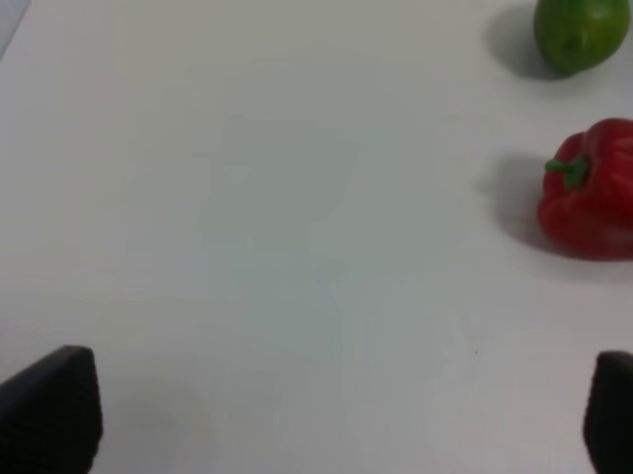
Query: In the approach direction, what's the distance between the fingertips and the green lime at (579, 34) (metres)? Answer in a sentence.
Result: The remaining forward travel before the fingers are even with the green lime at (579, 34) is 0.338 metres.
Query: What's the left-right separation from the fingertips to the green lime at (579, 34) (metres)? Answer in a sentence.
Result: The sideways correction needed to align the end effector with the green lime at (579, 34) is 0.176 metres to the right.
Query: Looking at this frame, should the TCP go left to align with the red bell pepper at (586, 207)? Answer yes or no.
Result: No.
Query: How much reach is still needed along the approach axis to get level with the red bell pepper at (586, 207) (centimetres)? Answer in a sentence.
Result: The approach-axis offset between the TCP and the red bell pepper at (586, 207) is 24.7 centimetres.
